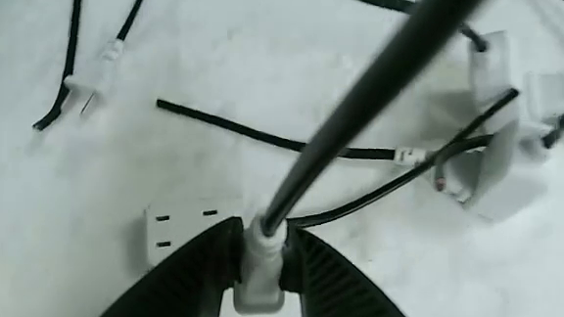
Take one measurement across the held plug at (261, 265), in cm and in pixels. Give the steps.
Actual size: about 1.2 cm
Opposite edges: (241, 265), (282, 266)
Size in pixels = sqrt((282 - 241)^2 + (266 - 265)^2) = 41 px
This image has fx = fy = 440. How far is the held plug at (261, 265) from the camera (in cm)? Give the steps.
Depth = focal length * actual size / size in pixels = 440 * 1.2 / 41 = 12.9 cm
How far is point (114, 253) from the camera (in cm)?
21.7
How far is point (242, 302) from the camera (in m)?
0.13
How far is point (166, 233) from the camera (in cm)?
21.9
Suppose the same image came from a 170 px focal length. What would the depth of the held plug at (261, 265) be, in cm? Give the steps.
Depth = focal length * actual size / size in pixels = 170 * 1.2 / 41 = 5.0 cm
